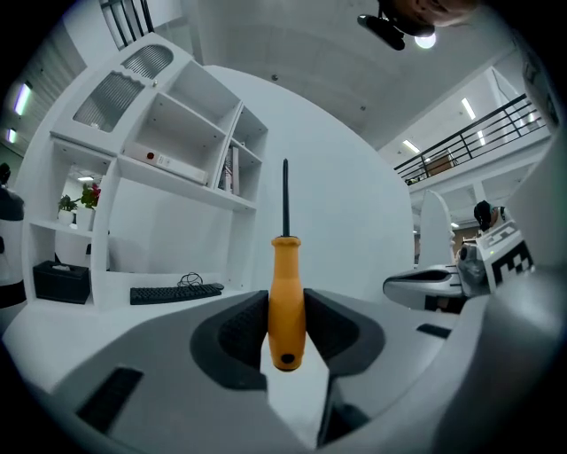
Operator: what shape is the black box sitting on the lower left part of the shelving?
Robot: rectangular, like a block
Operator: How far off is the orange-handled screwdriver @ x=285, y=293 from whoever took this picture, in cm? Digits only.
Robot: 8.7
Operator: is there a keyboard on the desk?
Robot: yes, there's a black keyboard on the white desk.
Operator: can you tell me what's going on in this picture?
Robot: a gripper with black fingers is holding a screwdriver upright in front of a white desk with shelves, a keyboard and some potted plants, inside a big bright room with a railed upper level.
